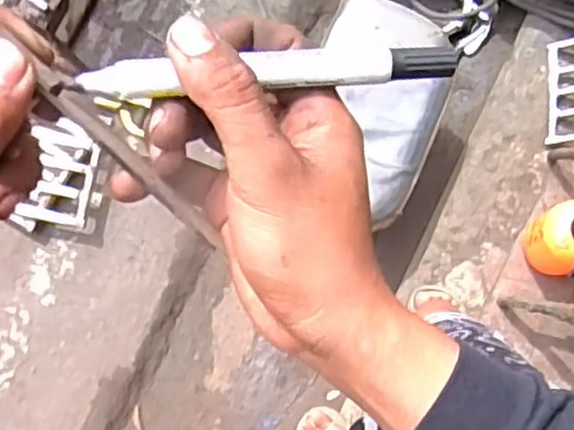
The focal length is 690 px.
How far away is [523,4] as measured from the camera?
62.90 inches

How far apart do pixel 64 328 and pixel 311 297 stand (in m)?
1.409

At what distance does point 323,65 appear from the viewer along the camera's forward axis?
1.382 metres

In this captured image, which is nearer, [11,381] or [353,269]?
[353,269]

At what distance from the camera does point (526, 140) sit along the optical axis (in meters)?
1.494

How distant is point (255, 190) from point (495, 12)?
5.014 feet

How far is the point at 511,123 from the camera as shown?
150.4cm

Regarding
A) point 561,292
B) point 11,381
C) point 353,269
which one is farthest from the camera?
point 11,381

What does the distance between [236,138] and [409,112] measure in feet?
3.801

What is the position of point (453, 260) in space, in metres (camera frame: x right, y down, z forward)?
(0.361, 0.098, 1.459)

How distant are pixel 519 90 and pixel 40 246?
3.615ft

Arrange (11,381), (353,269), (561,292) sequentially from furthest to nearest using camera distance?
(11,381) > (561,292) > (353,269)

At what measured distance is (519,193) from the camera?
1.476 metres

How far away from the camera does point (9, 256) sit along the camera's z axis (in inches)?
62.85

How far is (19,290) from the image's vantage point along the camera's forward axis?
1.591m

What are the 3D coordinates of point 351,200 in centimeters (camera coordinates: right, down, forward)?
(2.7, -0.6, 28.0)

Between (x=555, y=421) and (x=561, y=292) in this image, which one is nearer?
(x=555, y=421)

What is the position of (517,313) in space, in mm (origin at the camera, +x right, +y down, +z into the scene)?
(493, 210, 1414)

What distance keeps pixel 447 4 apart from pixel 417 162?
55.1 cm

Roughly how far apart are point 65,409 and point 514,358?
1159mm

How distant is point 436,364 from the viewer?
27.8cm

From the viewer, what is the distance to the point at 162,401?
1.579 m
